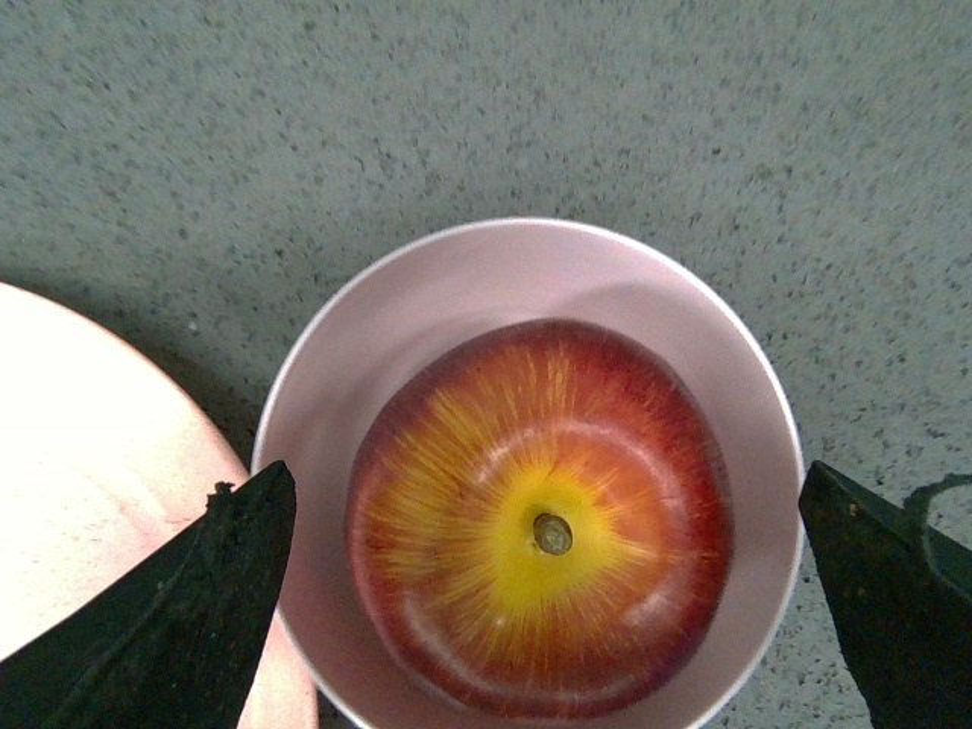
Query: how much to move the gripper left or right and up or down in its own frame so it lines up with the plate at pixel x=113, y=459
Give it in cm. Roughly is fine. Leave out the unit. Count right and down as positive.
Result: -11, 3
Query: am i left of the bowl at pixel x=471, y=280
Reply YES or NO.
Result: NO.
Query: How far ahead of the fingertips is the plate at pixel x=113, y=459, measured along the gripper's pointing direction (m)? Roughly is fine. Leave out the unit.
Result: 0.05
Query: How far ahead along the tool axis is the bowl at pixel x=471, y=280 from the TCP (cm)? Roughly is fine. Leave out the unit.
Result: 6
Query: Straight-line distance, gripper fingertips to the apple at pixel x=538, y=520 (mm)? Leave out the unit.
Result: 6
